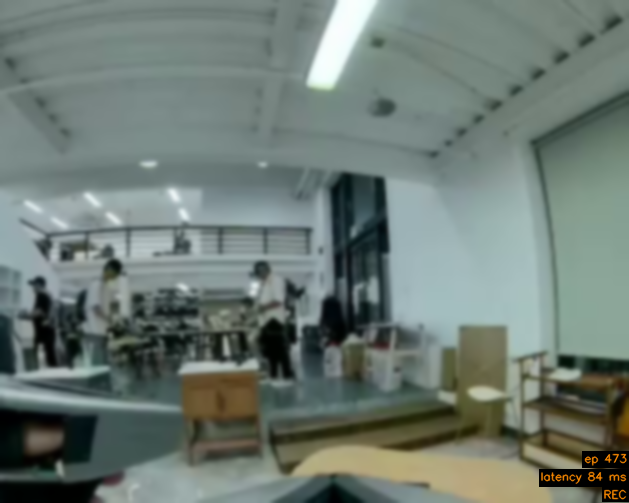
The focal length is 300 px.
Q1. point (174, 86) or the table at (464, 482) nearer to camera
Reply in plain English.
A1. It looks like the table at (464, 482) is nearer.

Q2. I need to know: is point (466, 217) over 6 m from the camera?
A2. No

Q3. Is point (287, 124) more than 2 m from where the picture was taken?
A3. Yes

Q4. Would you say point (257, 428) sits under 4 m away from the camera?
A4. Yes

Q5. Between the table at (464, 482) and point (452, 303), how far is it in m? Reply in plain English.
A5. Roughly 2.48 m.

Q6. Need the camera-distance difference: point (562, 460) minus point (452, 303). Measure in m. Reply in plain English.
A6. -1.81 m.

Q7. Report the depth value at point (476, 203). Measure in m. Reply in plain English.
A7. About 2.86 m from the camera.

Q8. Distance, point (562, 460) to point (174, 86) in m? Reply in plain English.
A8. About 3.91 m apart.

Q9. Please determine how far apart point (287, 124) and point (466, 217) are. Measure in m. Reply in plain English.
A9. I get 2.02 m.

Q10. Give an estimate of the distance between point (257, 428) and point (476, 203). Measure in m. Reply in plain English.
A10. They're about 2.97 m apart.

